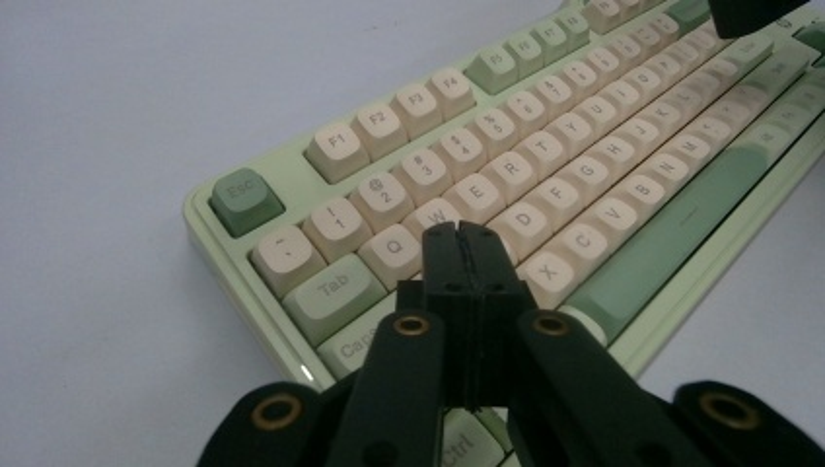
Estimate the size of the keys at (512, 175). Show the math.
Physical size ≈ 1.6 cm
Edges: (498, 158), (524, 190)
Size in pixels = sqrt((524 - 498)^2 + (190 - 158)^2) = 41 px
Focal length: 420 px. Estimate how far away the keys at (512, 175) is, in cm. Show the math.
Distance from the camera = focal length * physical size / size in pixels = 420 * 1.6 / 41 = 16.4 cm
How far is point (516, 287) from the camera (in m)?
0.07
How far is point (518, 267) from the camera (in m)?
0.14
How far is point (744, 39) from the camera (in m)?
0.23
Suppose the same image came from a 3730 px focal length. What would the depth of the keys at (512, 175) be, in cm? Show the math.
Distance from the camera = focal length * physical size / size in pixels = 3730 * 1.6 / 41 = 145.6 cm
